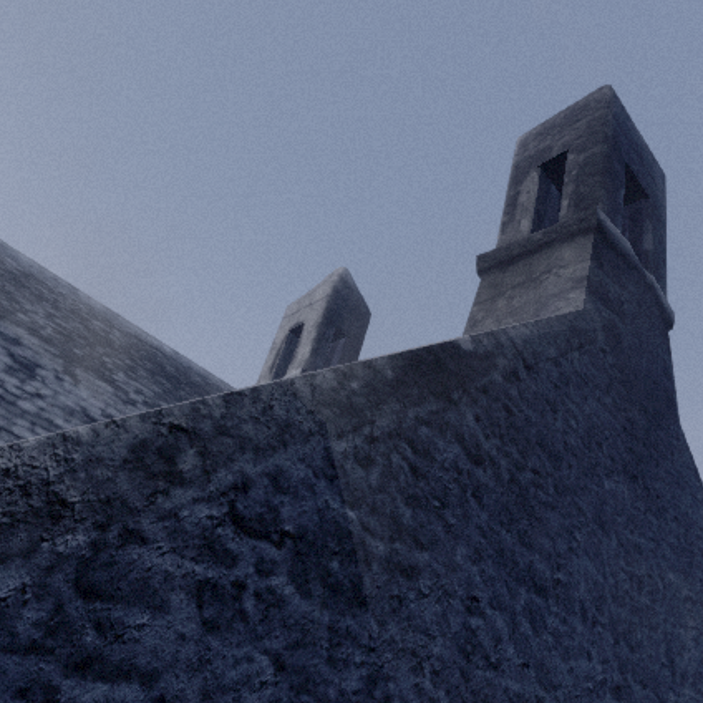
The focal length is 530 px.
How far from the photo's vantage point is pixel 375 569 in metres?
2.27

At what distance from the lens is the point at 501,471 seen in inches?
127

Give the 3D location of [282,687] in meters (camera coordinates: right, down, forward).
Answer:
(-0.25, 1.23, 1.80)

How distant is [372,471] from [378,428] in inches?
8.4

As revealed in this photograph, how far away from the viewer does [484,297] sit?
6164 mm

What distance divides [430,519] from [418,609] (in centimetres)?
43

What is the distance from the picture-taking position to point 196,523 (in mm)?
1712

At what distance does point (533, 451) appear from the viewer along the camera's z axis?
140 inches

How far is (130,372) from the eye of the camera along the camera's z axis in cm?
699

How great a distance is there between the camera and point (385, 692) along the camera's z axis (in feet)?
7.06

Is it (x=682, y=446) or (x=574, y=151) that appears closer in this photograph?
(x=682, y=446)

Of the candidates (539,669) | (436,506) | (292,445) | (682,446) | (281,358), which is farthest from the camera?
(281,358)

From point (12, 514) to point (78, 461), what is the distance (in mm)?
246

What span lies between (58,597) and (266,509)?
0.77m

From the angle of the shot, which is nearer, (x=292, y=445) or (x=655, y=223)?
(x=292, y=445)

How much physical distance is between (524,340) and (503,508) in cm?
128

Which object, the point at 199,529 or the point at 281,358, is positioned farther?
the point at 281,358

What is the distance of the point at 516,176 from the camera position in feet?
23.9

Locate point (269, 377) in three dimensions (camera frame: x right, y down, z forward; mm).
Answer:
(-1722, 590, 10856)

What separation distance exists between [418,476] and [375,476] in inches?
12.7

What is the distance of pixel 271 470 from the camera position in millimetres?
1991

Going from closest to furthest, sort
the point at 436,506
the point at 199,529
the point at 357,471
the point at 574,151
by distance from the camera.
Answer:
the point at 199,529
the point at 357,471
the point at 436,506
the point at 574,151

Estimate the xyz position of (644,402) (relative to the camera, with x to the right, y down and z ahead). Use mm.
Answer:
(2691, 514, 5207)
